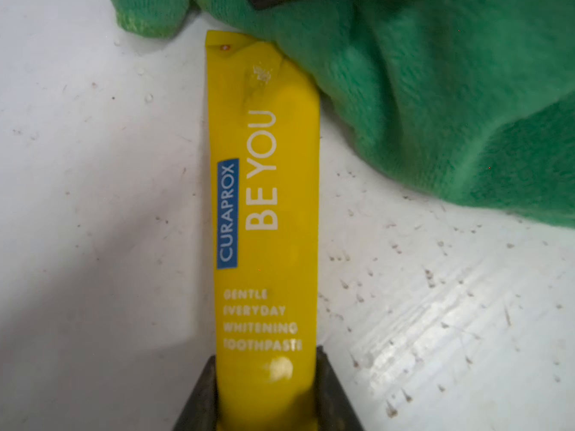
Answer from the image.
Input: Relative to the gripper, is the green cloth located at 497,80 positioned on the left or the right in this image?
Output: right
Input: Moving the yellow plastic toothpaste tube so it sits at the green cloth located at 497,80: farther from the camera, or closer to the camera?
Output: closer
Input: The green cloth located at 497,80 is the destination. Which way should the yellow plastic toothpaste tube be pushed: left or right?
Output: right
